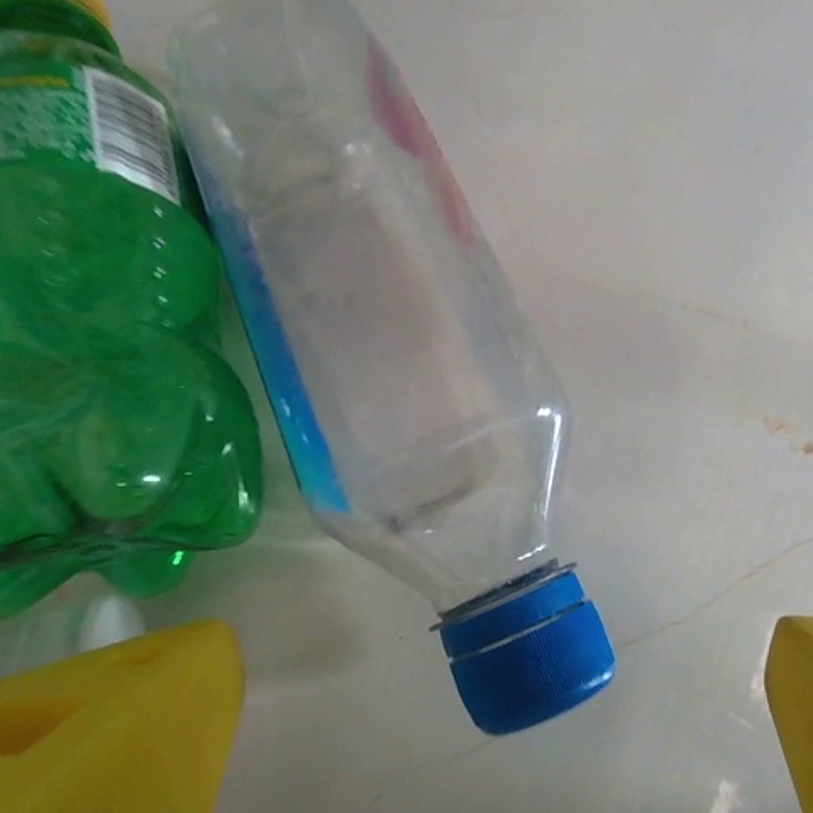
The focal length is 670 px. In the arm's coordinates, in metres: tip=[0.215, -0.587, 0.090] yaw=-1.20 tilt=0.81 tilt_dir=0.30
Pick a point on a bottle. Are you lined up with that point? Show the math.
Bottle: pixel (417, 398)
Going straight down, the gripper lands at: (492, 654)
Gap right in the image ≈ -0.014 m
Gap up in the image ≈ 0.043 m
Image right, in the arm's axes = (cos(yaw), sin(yaw)) = (cos(-1.20), sin(-1.20)) = (0.362, -0.932)
Image up, in the arm's axes = (-sin(yaw), cos(yaw)) = (0.932, 0.362)
Move = gap right × image right + gap up × image up = -0.014 × (0.362, -0.932) + 0.043 × (0.932, 0.362) = (0.035, 0.029) m
New position = tip + move = (0.215, -0.587) + (0.035, 0.029) = (0.250, -0.558) m
Distance to move = √(0.035² + 0.029²) = 0.045 m
Lined up (within 0.02 m)? 0.045 ≥ 0.02, so no
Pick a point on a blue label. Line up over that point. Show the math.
Blue label: pixel (309, 449)
Going straight down, the gripper lands at: (492, 654)
Gap right in the image ≈ -0.033 m
Gap up in the image ≈ 0.036 m
Image right, in the arm's axes = (cos(yaw), sin(yaw)) = (cos(-1.20), sin(-1.20)) = (0.362, -0.932)
Image up, in the arm's axes = (-sin(yaw), cos(yaw)) = (0.932, 0.362)
Move = gap right × image right + gap up × image up = -0.033 × (0.362, -0.932) + 0.036 × (0.932, 0.362) = (0.022, 0.044) m
New position = tip + move = (0.215, -0.587) + (0.022, 0.044) = (0.237, -0.543) m
Distance to move = √(0.022² + 0.044²) = 0.049 m
Lined up already (within 0.02 m)? 0.049 ≥ 0.02, so no
